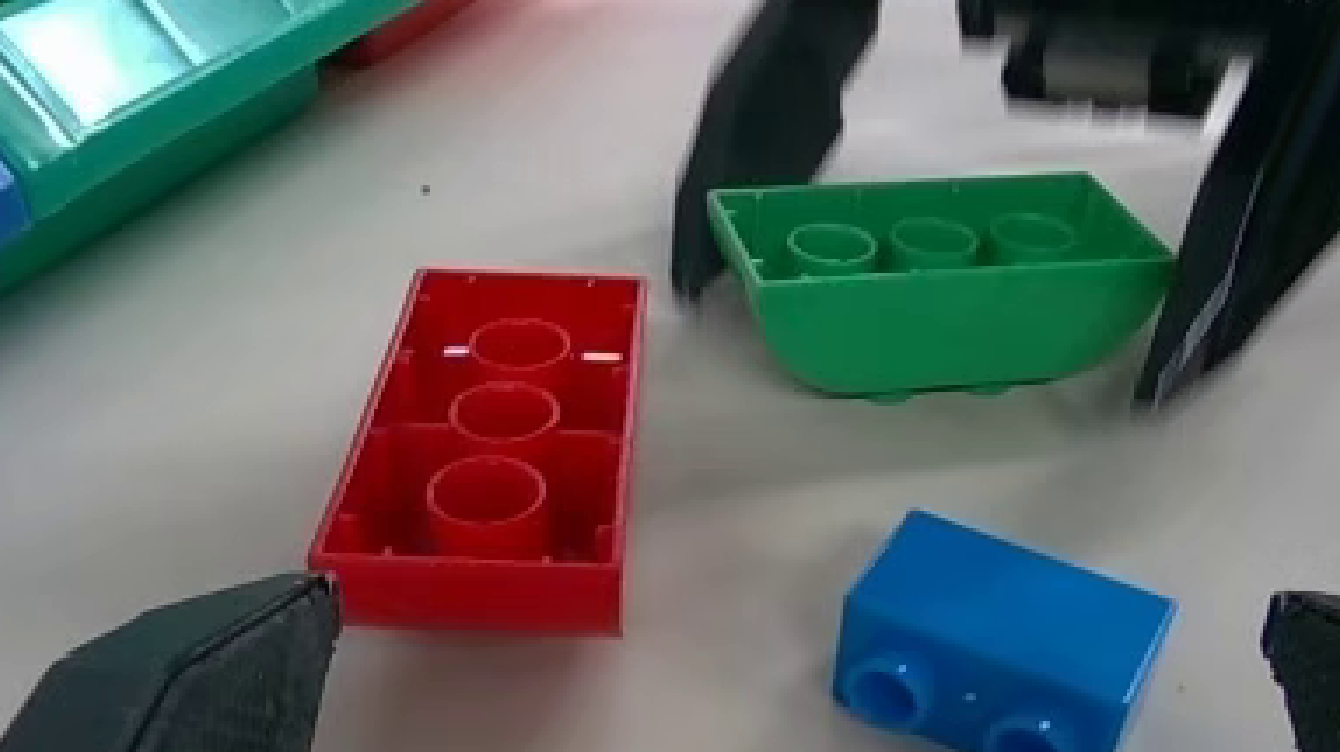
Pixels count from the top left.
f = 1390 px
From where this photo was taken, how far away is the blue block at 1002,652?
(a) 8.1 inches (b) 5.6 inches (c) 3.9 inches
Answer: b
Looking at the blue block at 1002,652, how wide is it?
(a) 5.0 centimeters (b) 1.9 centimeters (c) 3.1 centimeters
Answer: c
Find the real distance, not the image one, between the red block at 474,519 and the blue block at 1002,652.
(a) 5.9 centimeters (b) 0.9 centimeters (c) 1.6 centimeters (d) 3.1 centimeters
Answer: a
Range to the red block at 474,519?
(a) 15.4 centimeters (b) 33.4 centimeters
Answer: a
